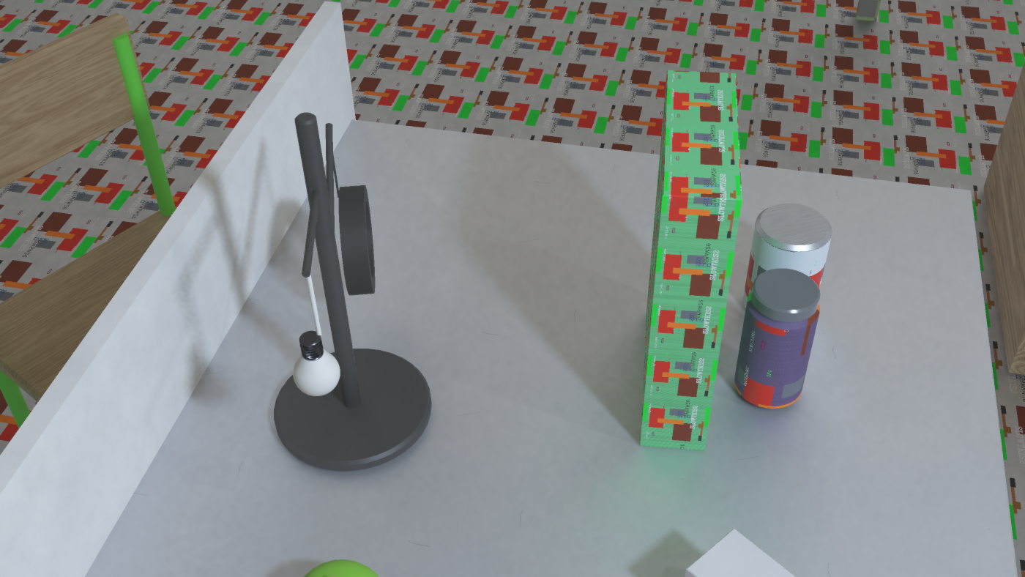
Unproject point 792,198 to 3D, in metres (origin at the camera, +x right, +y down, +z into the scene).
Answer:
(0.326, -0.105, 1.321)

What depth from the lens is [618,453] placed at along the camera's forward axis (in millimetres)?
1043

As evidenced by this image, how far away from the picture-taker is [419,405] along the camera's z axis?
42.24 inches

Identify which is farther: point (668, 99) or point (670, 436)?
point (670, 436)

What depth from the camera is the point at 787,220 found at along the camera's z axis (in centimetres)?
111.7

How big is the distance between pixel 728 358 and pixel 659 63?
230.1cm

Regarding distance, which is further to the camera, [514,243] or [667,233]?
[514,243]

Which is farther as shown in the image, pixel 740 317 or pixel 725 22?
pixel 725 22

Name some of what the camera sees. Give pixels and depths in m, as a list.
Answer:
- jar (777, 337): 1.012 m
- box (690, 256): 0.890 m

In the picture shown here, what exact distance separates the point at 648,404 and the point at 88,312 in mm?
1197

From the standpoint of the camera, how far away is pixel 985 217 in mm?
2749

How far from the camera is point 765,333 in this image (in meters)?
1.015

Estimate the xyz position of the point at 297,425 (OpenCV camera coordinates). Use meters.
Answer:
(-0.200, 0.127, 1.057)

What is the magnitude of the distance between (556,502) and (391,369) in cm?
21.9

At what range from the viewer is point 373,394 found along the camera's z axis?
3.557 ft

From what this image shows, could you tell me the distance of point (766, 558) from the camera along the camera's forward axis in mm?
868

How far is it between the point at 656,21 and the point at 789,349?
8.608ft

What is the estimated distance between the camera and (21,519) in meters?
0.852
